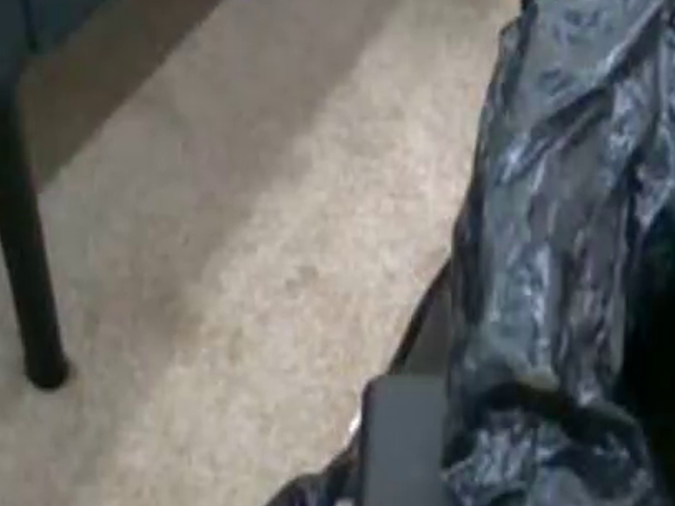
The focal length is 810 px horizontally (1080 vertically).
What's the camera depth reading for the surface at (2, 350)? About 58.9 cm.
How much distance separates the camera from the surface at (649, 163)? About 12.7 cm.
Estimate depth: the surface at (160, 239). About 66.4 cm.
